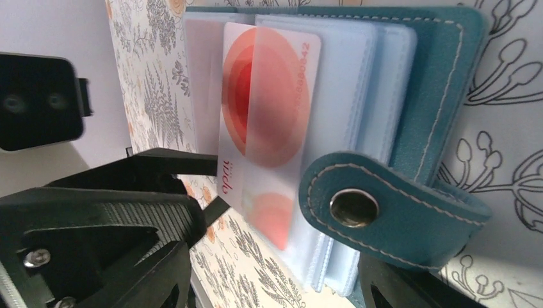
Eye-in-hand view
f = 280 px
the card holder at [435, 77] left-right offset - 36 mm to the right.
